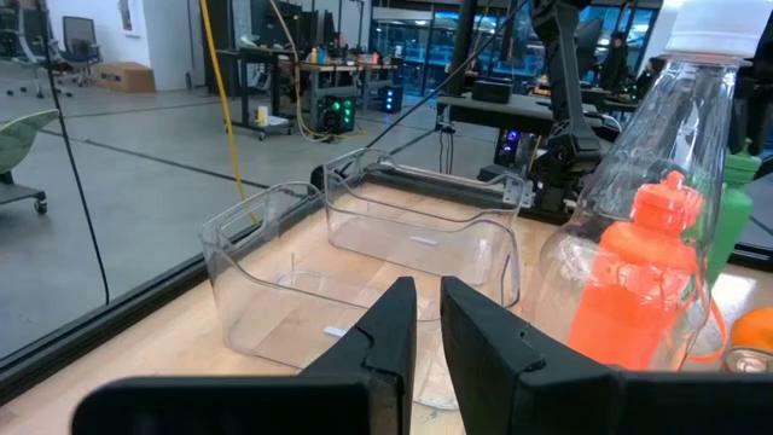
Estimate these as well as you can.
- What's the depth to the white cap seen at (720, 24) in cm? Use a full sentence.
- From where the picture was taken, the white cap seen at (720, 24) is about 15.2 cm away.
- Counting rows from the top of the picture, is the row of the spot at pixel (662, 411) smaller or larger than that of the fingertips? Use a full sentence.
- The row number is larger for the spot at pixel (662, 411).
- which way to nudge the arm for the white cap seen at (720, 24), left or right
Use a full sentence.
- With the gripper as reference, the white cap seen at (720, 24) sits to the right.
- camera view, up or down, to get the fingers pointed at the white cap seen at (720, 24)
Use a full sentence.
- From the wrist cam's viewpoint, getting the tool on the white cap seen at (720, 24) means going up.
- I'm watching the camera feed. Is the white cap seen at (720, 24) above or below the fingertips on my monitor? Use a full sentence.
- In the photo, the white cap seen at (720, 24) is above the fingertips.
